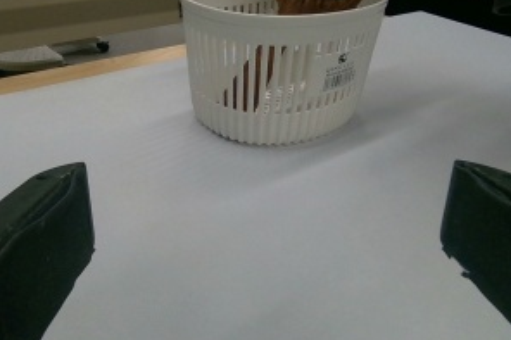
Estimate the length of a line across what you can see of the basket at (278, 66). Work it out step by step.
Real size ≈ 13.9 cm
Opposite edges: (185, 34), (364, 76)
Apparent size = sqrt((364 - 185)^2 + (76 - 34)^2) = 184 px
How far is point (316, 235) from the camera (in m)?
0.22
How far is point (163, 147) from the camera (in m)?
0.29
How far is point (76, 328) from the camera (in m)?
0.17
